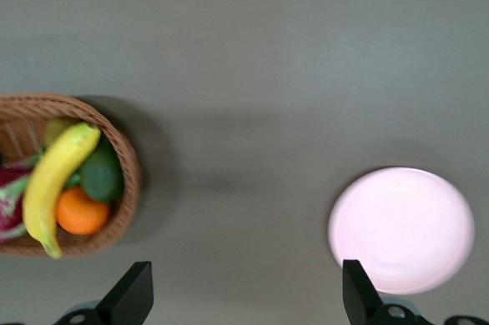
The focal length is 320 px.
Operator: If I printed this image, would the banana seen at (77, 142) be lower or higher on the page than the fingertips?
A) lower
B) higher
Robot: B)
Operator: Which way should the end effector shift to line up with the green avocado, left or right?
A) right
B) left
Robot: B)
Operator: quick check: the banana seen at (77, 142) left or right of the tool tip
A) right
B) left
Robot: B)
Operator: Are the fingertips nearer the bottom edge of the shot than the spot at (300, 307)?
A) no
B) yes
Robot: A)
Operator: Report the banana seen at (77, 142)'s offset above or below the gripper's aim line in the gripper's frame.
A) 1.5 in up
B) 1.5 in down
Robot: A)
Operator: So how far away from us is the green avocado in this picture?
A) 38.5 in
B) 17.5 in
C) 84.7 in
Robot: B)
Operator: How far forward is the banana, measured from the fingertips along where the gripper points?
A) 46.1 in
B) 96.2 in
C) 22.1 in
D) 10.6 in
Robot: D)
